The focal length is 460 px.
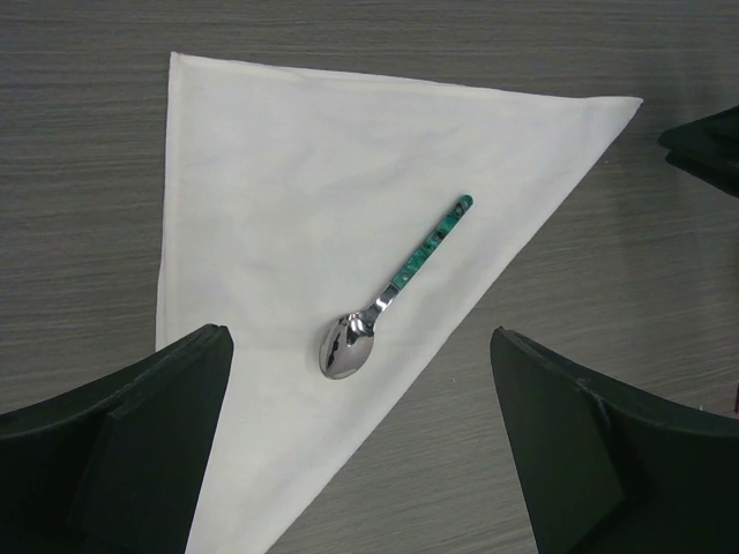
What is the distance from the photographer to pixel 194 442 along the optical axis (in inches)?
4.59

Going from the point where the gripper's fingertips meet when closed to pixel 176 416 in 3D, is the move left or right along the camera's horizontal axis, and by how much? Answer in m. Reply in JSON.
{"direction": "left", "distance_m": 0.042}

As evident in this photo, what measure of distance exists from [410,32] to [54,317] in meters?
0.401

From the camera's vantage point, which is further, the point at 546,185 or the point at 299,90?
the point at 546,185

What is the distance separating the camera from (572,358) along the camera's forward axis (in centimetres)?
44.5

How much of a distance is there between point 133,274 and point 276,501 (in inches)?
8.41

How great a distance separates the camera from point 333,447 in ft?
1.238

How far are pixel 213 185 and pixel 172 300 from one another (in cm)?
10.0

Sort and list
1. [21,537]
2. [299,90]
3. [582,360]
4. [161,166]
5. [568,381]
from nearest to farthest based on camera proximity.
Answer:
[21,537] → [568,381] → [161,166] → [299,90] → [582,360]

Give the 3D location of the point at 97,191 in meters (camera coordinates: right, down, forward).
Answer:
(-0.216, -0.070, 0.355)

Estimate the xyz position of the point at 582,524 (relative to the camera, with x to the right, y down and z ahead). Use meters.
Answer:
(0.041, 0.048, 0.087)

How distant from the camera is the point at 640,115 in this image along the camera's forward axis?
50.3cm

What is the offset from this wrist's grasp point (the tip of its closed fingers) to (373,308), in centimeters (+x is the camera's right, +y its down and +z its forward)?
(0.6, 0.7, 25.0)

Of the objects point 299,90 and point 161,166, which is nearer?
point 161,166

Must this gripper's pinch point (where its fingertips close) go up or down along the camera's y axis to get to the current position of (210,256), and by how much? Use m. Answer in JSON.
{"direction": "up", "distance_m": 0.037}

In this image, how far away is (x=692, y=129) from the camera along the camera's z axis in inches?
16.51

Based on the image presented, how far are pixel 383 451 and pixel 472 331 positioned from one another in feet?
0.440

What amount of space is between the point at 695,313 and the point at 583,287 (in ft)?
0.476

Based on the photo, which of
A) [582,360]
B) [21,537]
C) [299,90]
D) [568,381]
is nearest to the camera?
[21,537]

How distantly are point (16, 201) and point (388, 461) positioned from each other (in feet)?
1.182

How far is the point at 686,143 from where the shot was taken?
16.55 inches

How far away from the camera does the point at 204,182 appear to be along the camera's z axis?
375mm

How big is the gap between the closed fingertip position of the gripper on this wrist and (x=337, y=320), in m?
0.244

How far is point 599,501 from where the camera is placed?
8.1cm

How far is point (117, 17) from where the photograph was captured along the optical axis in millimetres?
375

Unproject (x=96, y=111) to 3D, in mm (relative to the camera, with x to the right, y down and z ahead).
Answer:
(-221, -136, 362)

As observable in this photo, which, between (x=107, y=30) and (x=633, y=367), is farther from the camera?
(x=633, y=367)
